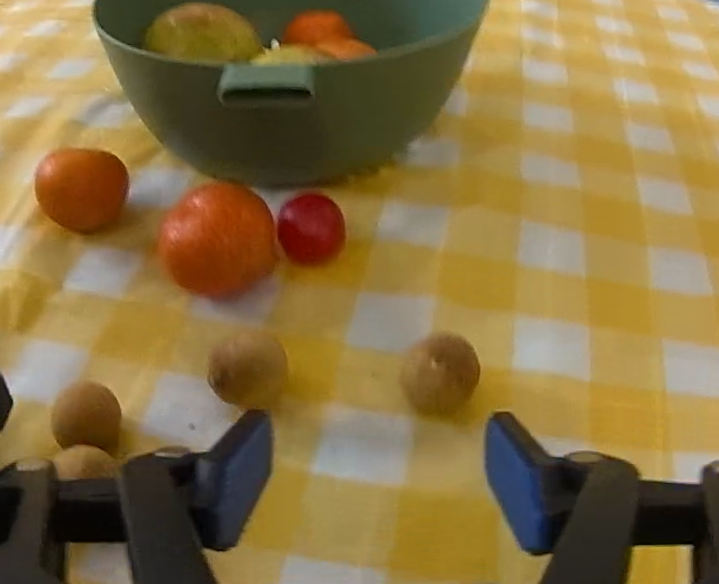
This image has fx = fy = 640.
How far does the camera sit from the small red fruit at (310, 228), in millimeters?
I'd say 257 millimeters.
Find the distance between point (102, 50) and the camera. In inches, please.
Its depth is about 16.1 inches.
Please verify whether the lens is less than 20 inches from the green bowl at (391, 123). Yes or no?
yes
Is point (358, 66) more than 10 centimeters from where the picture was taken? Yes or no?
yes
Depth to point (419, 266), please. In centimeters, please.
The depth is 27.0 centimeters.
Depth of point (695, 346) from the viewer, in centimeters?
It's about 24.2 centimeters away.
